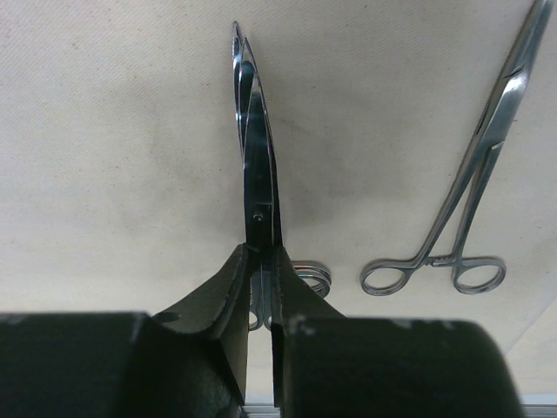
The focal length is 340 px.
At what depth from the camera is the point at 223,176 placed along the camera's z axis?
0.128 metres

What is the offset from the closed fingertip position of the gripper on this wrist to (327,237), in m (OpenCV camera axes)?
(0.027, -0.006, 0.002)

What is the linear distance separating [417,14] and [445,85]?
0.077 feet

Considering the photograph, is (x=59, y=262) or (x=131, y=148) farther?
(x=59, y=262)

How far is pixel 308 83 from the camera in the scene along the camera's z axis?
0.334 ft

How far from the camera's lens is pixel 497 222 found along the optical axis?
0.142 metres

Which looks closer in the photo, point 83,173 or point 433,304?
point 83,173

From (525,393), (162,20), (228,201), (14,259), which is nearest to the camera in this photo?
(162,20)

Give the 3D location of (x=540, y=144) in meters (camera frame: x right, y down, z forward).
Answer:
(0.089, -0.023, 0.114)

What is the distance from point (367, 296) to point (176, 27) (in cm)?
15.4

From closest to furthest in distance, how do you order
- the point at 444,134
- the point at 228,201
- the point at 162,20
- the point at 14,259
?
the point at 162,20 → the point at 444,134 → the point at 228,201 → the point at 14,259

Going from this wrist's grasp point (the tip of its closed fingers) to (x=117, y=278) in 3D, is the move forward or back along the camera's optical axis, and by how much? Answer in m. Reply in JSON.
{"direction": "forward", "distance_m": 0.031}

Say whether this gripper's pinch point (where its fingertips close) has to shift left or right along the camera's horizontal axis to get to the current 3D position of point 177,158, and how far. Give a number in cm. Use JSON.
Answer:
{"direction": "left", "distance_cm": 3.1}

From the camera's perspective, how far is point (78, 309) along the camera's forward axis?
0.207 meters

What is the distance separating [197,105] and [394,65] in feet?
0.198

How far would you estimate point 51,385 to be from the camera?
2.9 centimetres

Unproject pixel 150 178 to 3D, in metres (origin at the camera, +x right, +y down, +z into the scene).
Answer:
(-0.048, -0.013, 0.130)

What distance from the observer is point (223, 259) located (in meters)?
0.165

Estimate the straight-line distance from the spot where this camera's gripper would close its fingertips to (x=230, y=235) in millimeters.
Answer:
18

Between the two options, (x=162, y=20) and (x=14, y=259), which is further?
(x=14, y=259)

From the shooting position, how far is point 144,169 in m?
0.127

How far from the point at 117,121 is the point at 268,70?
5.4 cm

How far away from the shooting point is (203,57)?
0.097 meters

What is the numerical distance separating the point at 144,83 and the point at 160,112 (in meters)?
0.010

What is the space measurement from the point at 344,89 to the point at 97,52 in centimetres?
7.3

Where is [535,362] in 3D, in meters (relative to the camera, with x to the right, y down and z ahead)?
(0.186, 0.107, 0.243)

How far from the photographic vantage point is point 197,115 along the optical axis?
0.111m
